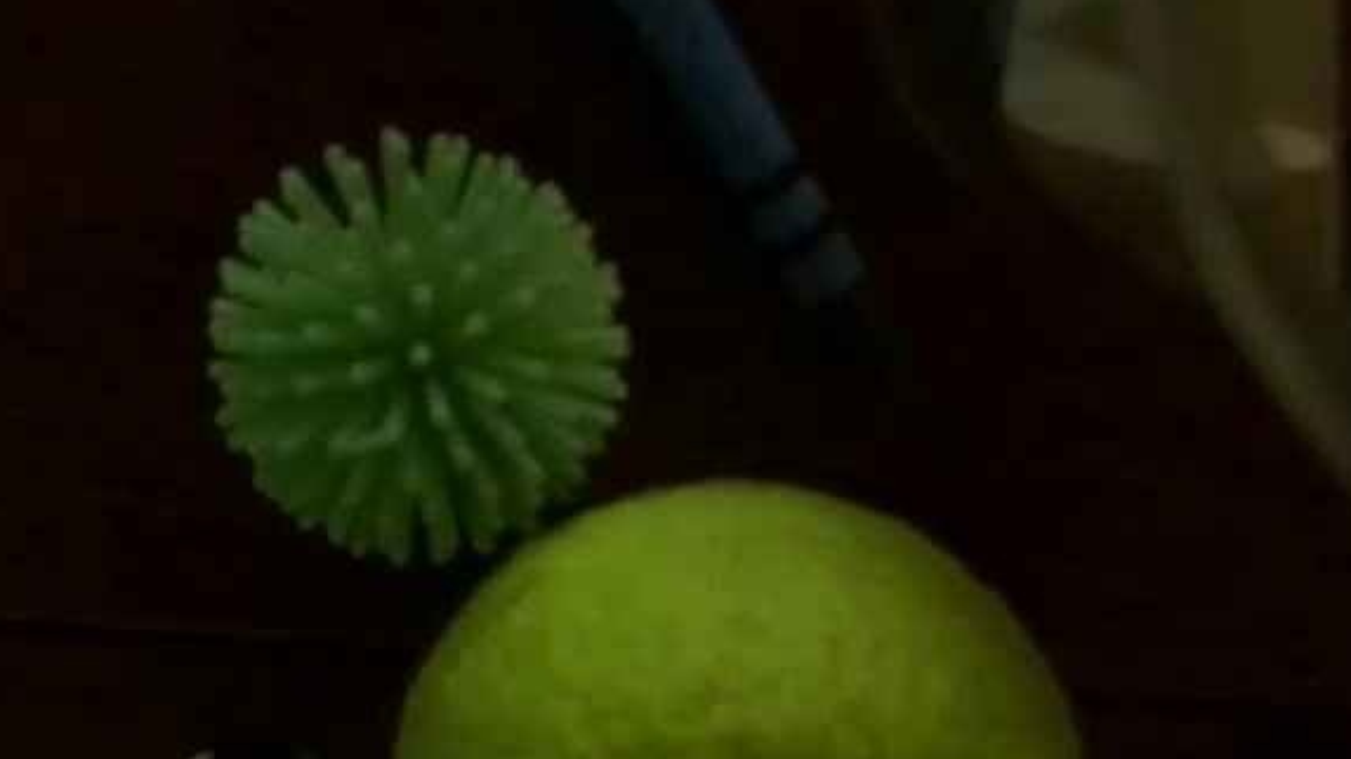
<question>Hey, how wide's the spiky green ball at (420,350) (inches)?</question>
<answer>1.5 inches</answer>
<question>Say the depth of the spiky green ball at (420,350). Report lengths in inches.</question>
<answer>6.2 inches</answer>
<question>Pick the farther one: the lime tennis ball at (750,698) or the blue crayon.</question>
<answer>The blue crayon</answer>
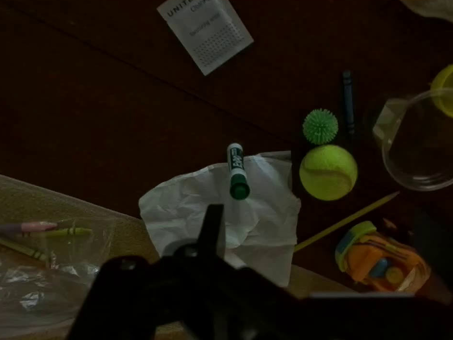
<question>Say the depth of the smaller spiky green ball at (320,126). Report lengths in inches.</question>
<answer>15.4 inches</answer>
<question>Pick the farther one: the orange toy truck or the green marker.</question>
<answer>The orange toy truck</answer>
